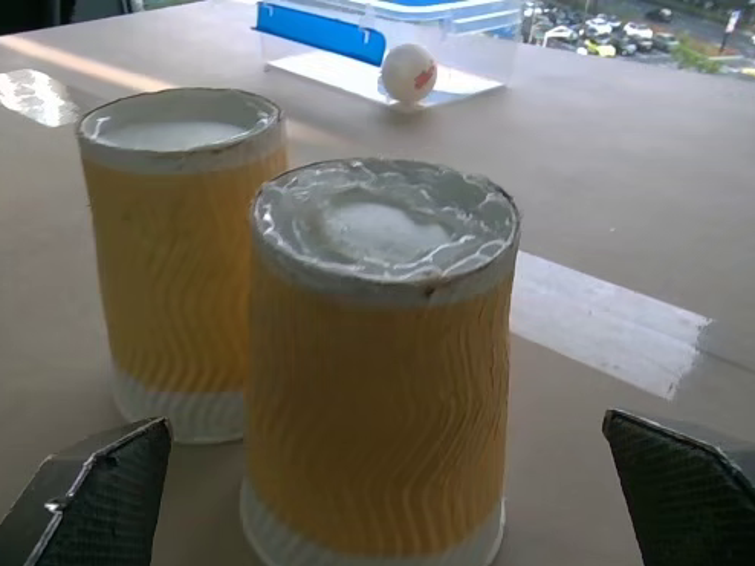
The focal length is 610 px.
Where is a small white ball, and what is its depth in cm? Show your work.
Position in the image: (408, 74)
Endpoints: (386, 55), (429, 92)
Span in pixels = sqrt((429 - 386)**2 + (92 - 55)**2) = 57 px
Actual span ~ 3.9 cm
Depth = focal length * actual span / span in pixels = 610 * 3.9 / 57 = 41.7 cm
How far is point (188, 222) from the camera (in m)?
0.150
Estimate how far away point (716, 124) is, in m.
0.403
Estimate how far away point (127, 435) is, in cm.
8.6
